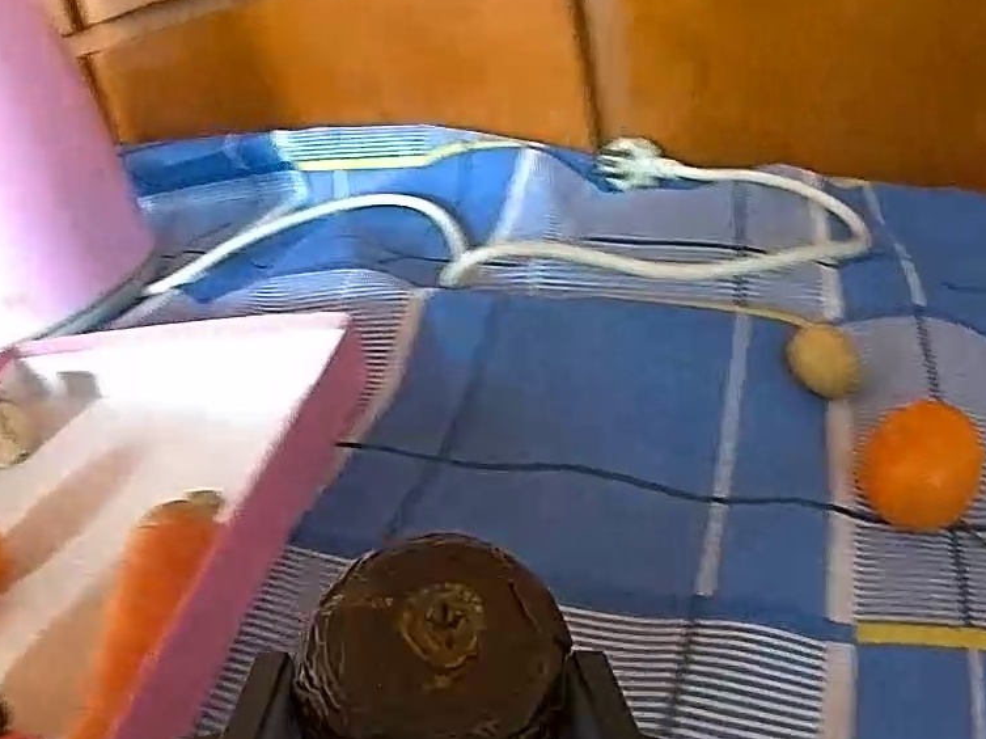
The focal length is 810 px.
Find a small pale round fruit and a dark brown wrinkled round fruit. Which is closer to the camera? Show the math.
Small pale round fruit: at (820, 359), depth ≈ 26.4 cm
Dark brown wrinkled round fruit: at (431, 667), depth ≈ 10.7 cm
Comparison: 10.7 < 26.4
Closer to the camera: dark brown wrinkled round fruit
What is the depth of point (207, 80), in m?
0.523
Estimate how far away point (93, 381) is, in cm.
35.3
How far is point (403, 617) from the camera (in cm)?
11.1
